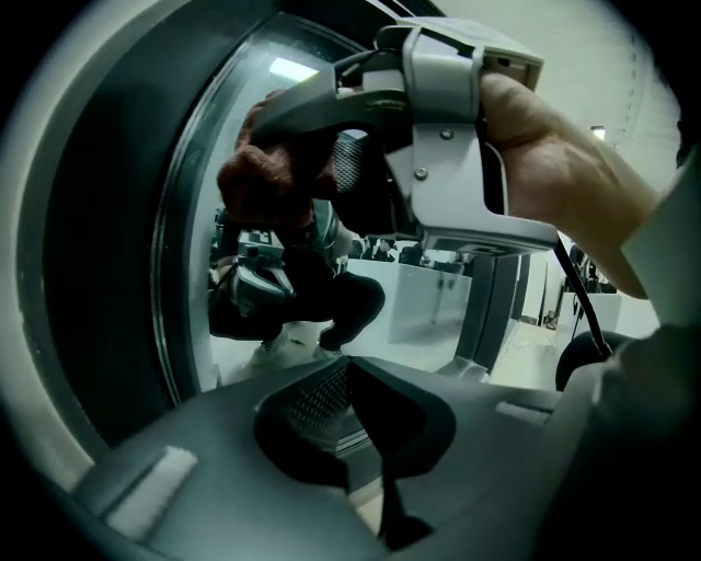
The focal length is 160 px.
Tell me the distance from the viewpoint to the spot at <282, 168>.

~3.5 inches

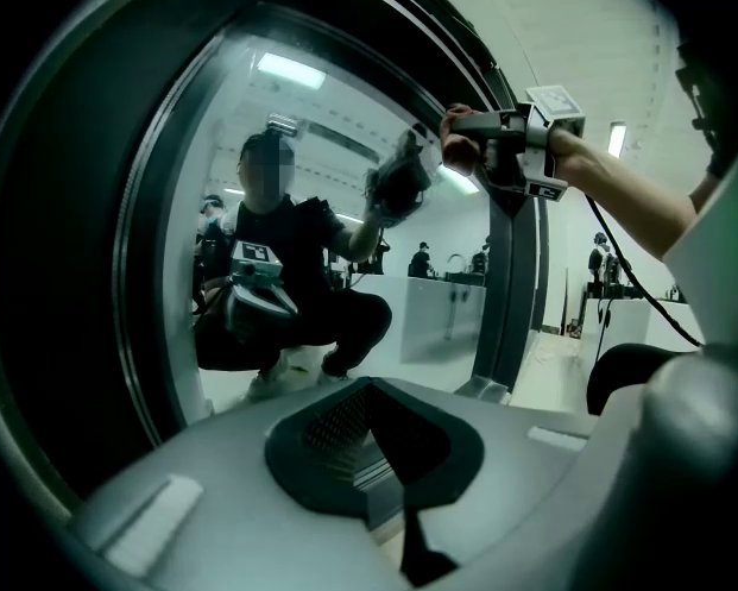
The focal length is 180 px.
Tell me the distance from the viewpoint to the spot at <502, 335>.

~24.6 inches

